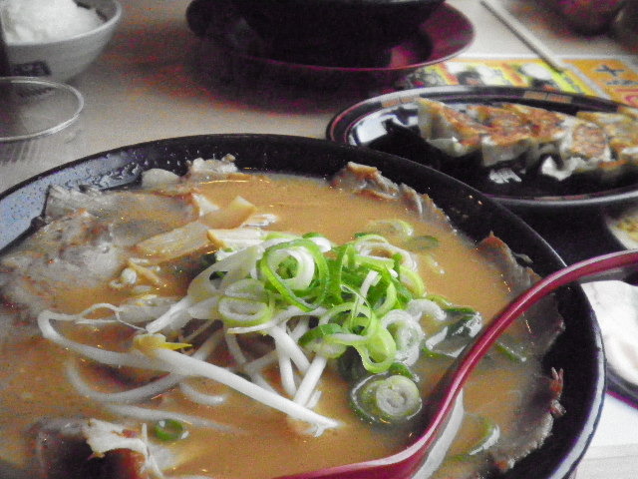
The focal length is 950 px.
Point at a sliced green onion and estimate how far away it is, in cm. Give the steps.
Location: (285, 283)
Opposite edges: (269, 247), (322, 301)
Size in pixels = √((322 − 269)² + (301 − 247)²) = 76 px
Real size ≈ 2.4 cm
Depth = focal length × real size / size in pixels = 950 × 2.4 / 76 = 30.0 cm
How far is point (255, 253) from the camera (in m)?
0.31
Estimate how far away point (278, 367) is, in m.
0.30
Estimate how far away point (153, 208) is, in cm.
35.5
